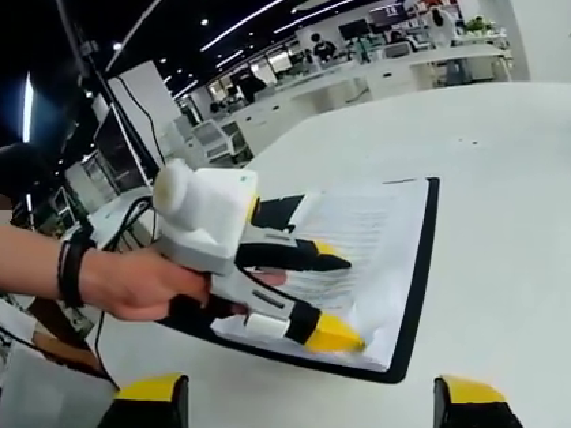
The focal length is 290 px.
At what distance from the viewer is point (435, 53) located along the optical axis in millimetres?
2165

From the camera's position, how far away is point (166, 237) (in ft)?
0.659

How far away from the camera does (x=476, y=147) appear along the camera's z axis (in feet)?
1.392

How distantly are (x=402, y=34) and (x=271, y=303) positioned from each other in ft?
16.167

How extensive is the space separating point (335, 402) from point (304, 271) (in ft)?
0.548

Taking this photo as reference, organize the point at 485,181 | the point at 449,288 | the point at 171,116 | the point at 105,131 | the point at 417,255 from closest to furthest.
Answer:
1. the point at 449,288
2. the point at 417,255
3. the point at 485,181
4. the point at 105,131
5. the point at 171,116

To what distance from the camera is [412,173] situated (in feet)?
1.440

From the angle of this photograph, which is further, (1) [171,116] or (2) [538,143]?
(1) [171,116]

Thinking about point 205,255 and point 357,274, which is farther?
point 357,274

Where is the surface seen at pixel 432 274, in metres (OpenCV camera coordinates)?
(0.146, 0.057, 0.255)

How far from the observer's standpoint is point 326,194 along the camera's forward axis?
48.6 cm

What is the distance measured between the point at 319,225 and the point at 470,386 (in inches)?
12.34

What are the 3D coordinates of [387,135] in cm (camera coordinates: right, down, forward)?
(23.7, -19.2, 63.9)

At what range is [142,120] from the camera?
13.123 feet

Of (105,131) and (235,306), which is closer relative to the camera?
(235,306)

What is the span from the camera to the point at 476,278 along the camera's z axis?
0.732ft

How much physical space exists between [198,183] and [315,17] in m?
6.312

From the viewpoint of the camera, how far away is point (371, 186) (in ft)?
1.481

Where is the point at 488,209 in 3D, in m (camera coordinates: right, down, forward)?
(0.247, -0.015, 0.290)

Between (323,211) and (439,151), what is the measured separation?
24.9cm

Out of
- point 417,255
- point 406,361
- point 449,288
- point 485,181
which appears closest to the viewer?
point 406,361

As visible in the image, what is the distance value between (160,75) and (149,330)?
5217mm

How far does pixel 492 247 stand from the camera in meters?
0.242
